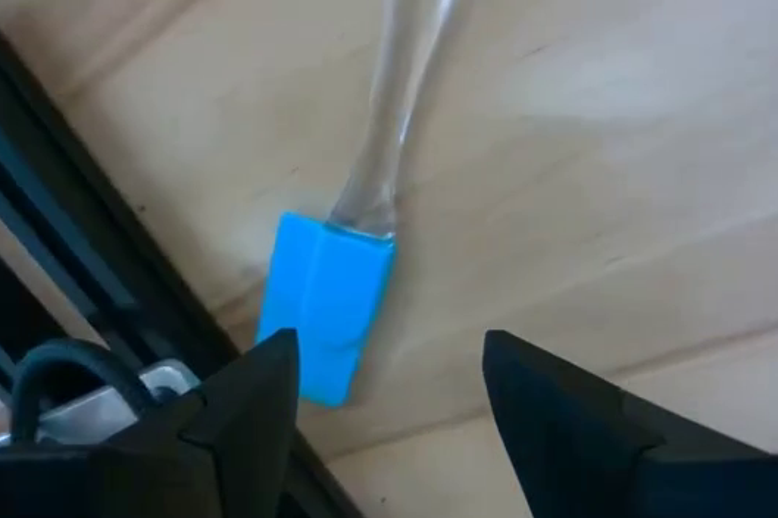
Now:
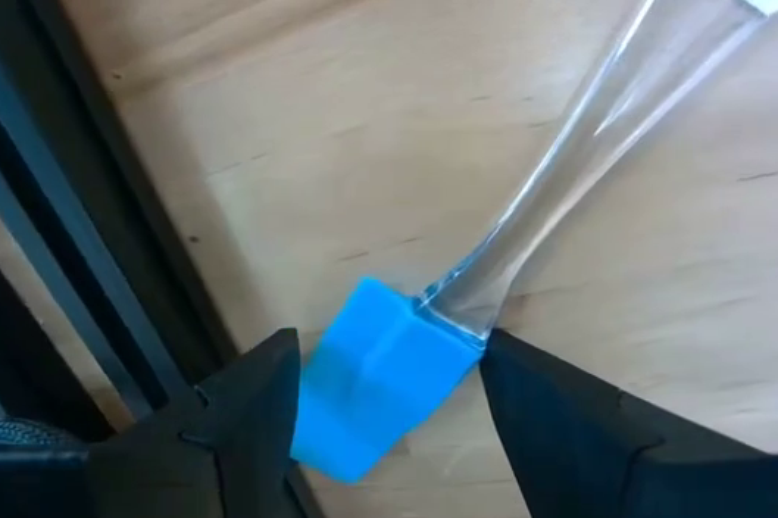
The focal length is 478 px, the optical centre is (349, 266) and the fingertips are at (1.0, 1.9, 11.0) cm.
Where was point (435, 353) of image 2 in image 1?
[355, 260]
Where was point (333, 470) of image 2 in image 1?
[309, 392]
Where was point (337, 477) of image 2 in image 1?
[315, 399]
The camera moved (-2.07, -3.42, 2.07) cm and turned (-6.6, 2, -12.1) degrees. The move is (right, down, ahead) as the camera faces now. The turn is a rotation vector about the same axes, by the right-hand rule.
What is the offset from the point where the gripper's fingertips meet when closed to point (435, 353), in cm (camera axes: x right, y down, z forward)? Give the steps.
In image 1: (355, 260)
Lens distortion: small
Corrected for the turn = (355, 260) rotated by (6.6, -2, 12.1) degrees = (345, 205)
Parallax in y = 205 − 353 = -148 px
Pixels from centre = 205 − 266 = -61 px
Depth = (focal length × move down − pixels from centre × move ahead) ÷ parallax = (478 × (-3.42) − (-61) × 2.07) ÷ (-148) = (-1634.76 − (-126.27)) ÷ (-148) = -1508.49 ÷ (-148) = 10.2 cm
Right of the camera = (x − centre x) × depth ÷ focal length = (435 − 349) × 10.2 ÷ 478 = 1.8 cm
Down from the camera = (y − centre y) × depth ÷ focal length = (353 − 266) × 10.2 ÷ 478 = 1.9 cm
Offset = (right, down, depth) − fingertips = (1.8, 1.9, 10.2) − (1.0, 1.9, 11.0) = (0.8, 0.0, -0.8) cm
Would the fingertips close on that exact spot? yes
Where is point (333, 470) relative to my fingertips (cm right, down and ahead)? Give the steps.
In image 1: (309, 392)
Lens distortion: small
Corrected for the turn = (309, 392) rotated by (6.6, -2, 12.1) degrees = (274, 323)
Parallax in y = 323 − 470 = -147 px
Pixels from centre = 323 − 266 = 57 px
Depth = (focal length × move down − pixels from centre × move ahead) ÷ parallax = (478 × (-3.42) − 57 × 2.07) ÷ (-147) = (-1634.76 − 117.99) ÷ (-147) = -1752.75 ÷ (-147) = 11.9 cm
Right of the camera = (x − centre x) × depth ÷ focal length = (333 − 349) × 11.9 ÷ 478 = -0.4 cm
Down from the camera = (y − centre y) × depth ÷ focal length = (470 − 266) × 11.9 ÷ 478 = 5.1 cm
Offset = (right, down, depth) − fingertips = (-0.4, 5.1, 11.9) − (1.0, 1.9, 11.0) = (-1.4, 3.2, 0.9) cm
Would the fingertips close on that exact spot? no
